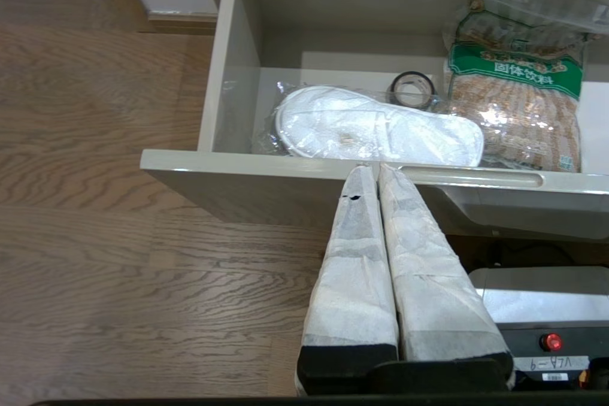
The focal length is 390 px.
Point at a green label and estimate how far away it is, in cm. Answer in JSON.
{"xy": [547, 74], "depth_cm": 54.4}
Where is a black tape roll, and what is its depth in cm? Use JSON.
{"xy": [414, 78], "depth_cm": 58.7}
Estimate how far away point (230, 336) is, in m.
0.880
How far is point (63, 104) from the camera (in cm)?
105.0
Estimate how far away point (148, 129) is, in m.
1.028
